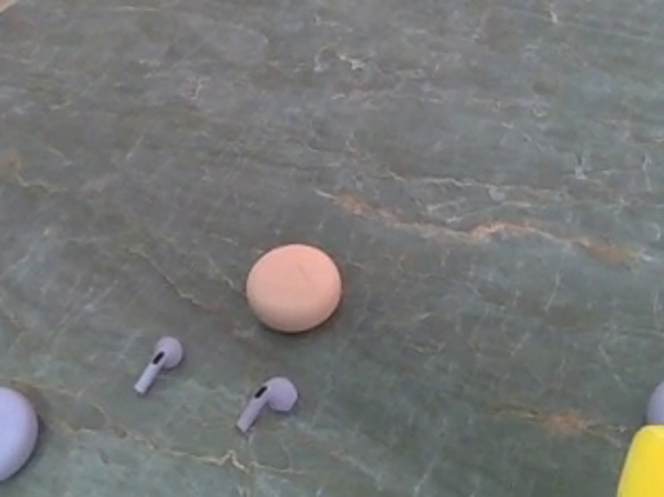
**Could you tell me whether the peach disc would fit into a gap 0.07 meters wide? True or false?**
true

**If you stretched a string from the table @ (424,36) straight to the peach disc @ (296,285), how long would it be? Reply in plain English.**
Somewhere around 0.233 meters.

**Depth-wise, which is further back, the table or the peach disc? Reply in plain English.**
The table is more distant.

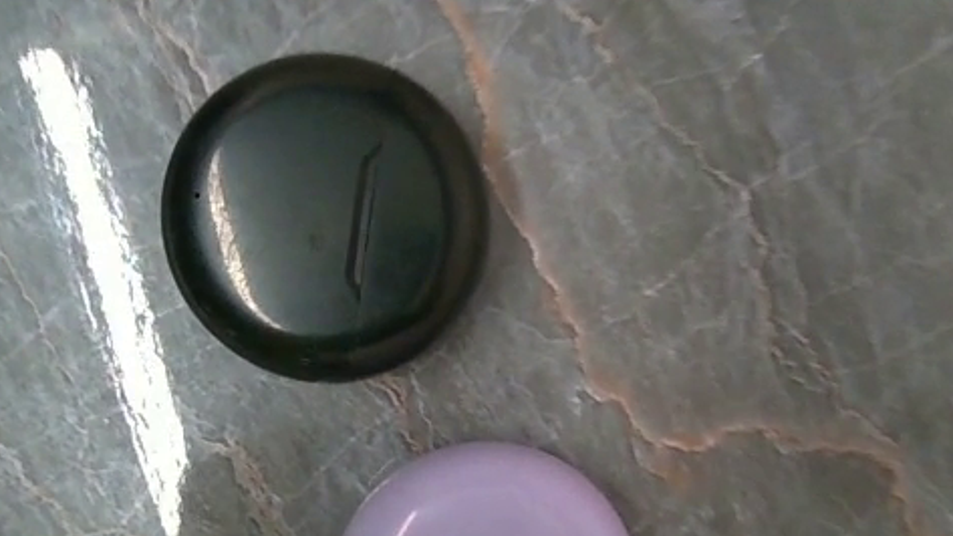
**Could you tell me whether the black case would fit into a gap 0.03 meters wide? True or false?**
false

